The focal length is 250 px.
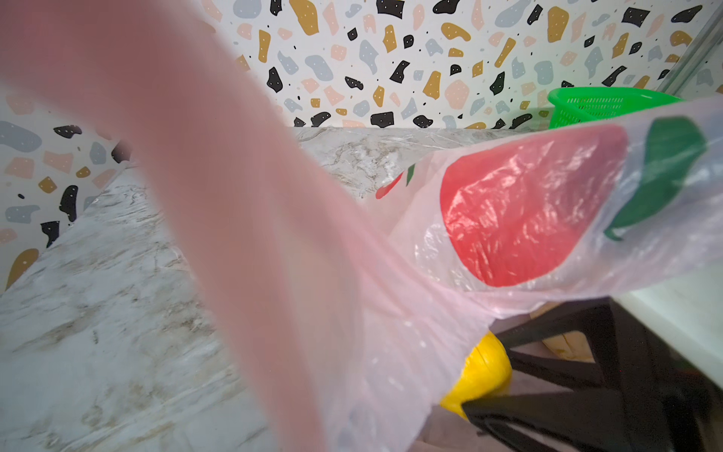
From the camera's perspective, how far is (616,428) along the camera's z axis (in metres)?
0.085

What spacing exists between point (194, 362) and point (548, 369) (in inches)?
11.32

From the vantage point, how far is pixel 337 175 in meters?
0.450

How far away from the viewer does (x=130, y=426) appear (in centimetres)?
20.6

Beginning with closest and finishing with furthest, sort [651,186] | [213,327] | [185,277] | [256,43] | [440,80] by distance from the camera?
[651,186] → [213,327] → [185,277] → [256,43] → [440,80]

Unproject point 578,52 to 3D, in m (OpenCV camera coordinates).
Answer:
(0.474, -0.374, 0.542)

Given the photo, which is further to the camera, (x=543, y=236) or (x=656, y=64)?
(x=656, y=64)

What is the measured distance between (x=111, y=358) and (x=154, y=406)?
2.74 inches

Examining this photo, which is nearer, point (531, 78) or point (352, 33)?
point (352, 33)

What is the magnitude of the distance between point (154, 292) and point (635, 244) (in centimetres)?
38.1

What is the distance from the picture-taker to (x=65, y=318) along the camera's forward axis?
0.863 ft

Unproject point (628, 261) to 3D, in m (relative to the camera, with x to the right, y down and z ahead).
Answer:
(0.084, 0.007, 0.078)

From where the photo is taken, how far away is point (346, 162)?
1.572 feet

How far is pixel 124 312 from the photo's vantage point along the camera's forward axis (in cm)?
26.9

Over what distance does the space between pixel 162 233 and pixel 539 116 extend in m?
0.826

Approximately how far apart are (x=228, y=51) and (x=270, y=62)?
0.262 feet

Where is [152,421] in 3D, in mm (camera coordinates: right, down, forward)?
(-170, 141, 209)

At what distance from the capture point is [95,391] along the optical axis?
220 millimetres

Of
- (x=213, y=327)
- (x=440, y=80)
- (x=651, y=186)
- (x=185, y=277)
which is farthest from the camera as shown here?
(x=440, y=80)

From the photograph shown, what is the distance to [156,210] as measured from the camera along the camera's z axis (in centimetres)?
37.3

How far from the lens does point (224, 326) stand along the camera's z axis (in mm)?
243

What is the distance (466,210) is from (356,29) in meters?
0.541

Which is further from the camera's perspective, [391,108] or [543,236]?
[391,108]
